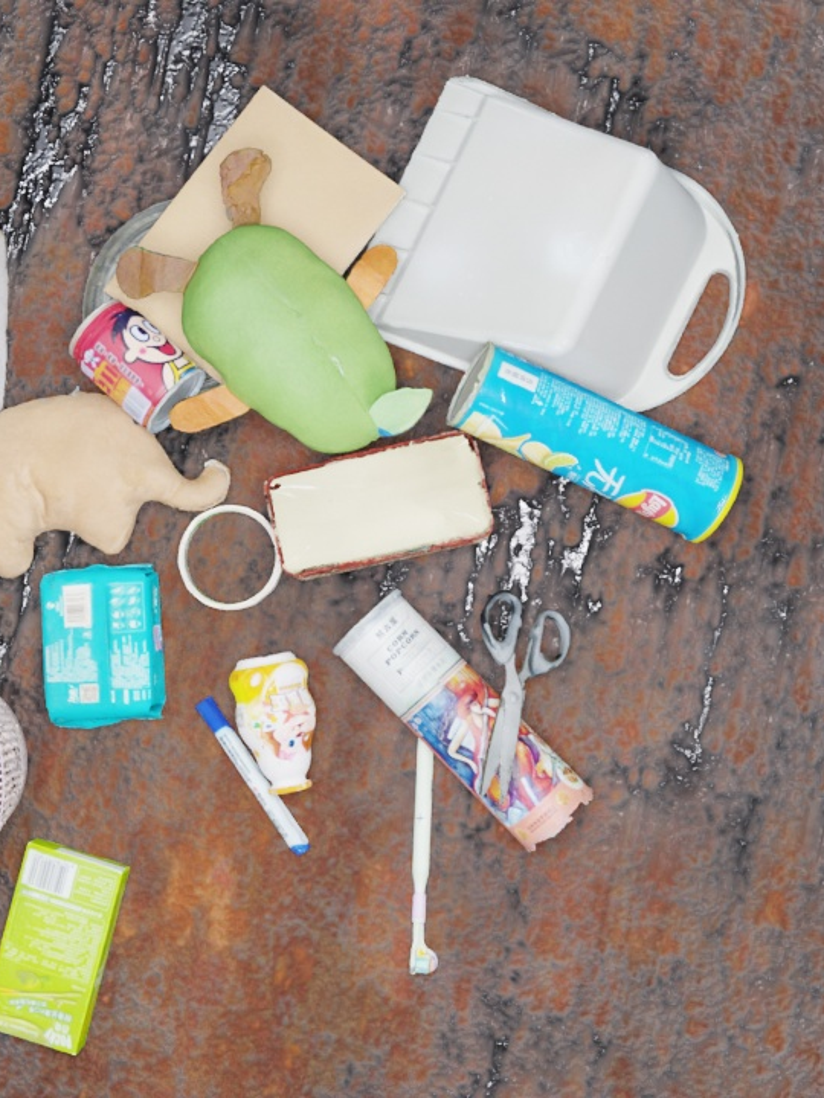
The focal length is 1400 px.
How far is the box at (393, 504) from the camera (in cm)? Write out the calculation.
Edges: (273, 533), (486, 484)
Real size parallel to the image plane ~ 17.1 cm
Size in the image = sqrt((486 - 273)**2 + (533 - 484)**2) = 219 px
Depth = focal length * real size / size in the image = 1400 * 17.1 / 219 = 109.3 cm
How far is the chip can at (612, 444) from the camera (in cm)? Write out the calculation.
Edges: (461, 379), (731, 507)
Real size parallel to the image plane ~ 22.4 cm
Size in the image = sqrt((731 - 461)**2 + (507 - 379)**2) = 299 px
Depth = focal length * real size / size in the image = 1400 * 22.4 / 299 = 104.9 cm
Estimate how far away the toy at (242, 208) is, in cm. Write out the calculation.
Edges: (181, 431), (389, 249)
Real size parallel to the image plane ~ 21.1 cm
Size in the image = sqrt((389 - 181)**2 + (431 - 249)**2) = 276 px
Depth = focal length * real size / size in the image = 1400 * 21.1 / 276 = 107.0 cm
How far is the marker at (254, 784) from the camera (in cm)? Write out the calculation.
Edges: (202, 699), (304, 852)
Real size parallel to the image plane ~ 14.9 cm
Size in the image = sqrt((304 - 202)**2 + (852 - 699)**2) = 184 px
Depth = focal length * real size / size in the image = 1400 * 14.9 / 184 = 113.4 cm
